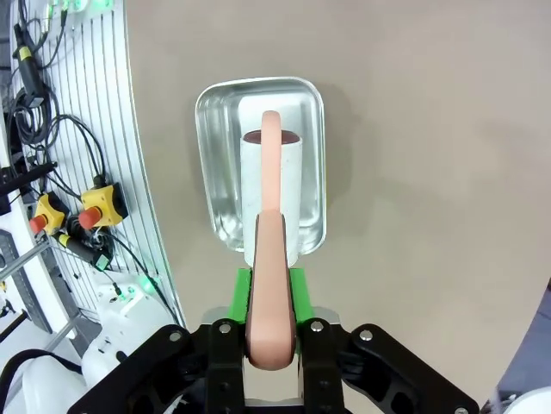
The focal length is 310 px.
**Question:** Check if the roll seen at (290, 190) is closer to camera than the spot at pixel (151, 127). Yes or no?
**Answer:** Yes.

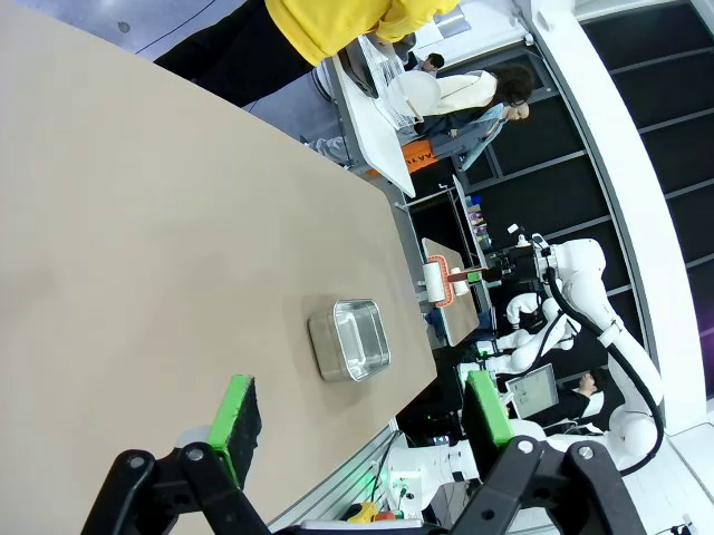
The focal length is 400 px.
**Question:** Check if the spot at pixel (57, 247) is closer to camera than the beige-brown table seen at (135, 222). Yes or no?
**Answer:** Yes.

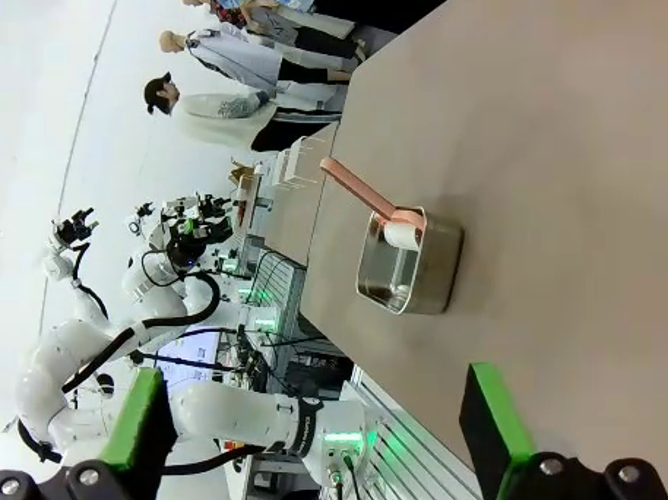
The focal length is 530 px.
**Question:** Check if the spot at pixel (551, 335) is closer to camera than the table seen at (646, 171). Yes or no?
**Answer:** No.

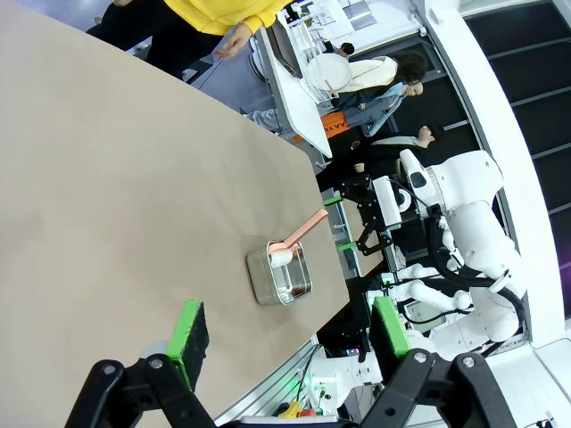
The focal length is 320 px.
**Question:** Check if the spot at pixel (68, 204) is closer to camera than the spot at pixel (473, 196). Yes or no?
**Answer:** Yes.

